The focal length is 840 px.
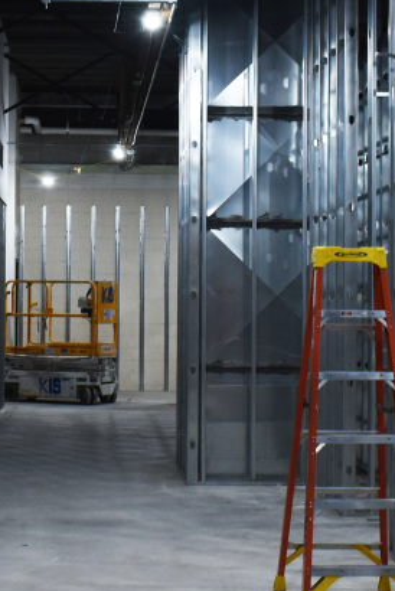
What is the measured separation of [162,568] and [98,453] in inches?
196

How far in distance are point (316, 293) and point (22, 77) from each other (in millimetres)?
16174

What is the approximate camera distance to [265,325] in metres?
8.71

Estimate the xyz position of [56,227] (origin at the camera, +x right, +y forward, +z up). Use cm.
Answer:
(-335, 2020, 163)

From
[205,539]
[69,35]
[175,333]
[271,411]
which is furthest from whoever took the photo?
[175,333]

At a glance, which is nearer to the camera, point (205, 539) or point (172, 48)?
point (205, 539)

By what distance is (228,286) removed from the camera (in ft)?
28.5

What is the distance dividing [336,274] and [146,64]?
5251 millimetres

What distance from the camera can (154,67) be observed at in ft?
36.5

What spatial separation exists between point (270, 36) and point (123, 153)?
32.2 ft

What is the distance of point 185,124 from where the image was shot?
9.06m

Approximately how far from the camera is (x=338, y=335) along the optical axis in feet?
24.5

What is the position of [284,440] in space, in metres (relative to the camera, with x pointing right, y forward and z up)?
(0.90, 8.64, -1.49)

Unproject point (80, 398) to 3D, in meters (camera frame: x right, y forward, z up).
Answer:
(-2.34, 16.76, -2.05)

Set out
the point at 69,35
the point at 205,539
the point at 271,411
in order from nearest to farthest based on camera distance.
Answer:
1. the point at 205,539
2. the point at 271,411
3. the point at 69,35

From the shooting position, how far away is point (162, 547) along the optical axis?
615 cm

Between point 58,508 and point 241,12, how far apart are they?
5.26m

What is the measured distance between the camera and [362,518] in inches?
282

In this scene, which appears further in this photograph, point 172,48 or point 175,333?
point 175,333

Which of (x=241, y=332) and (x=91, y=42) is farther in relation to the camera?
(x=91, y=42)

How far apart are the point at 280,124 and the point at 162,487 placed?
390 cm

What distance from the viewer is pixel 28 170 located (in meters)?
20.3

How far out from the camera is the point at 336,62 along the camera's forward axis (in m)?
7.68
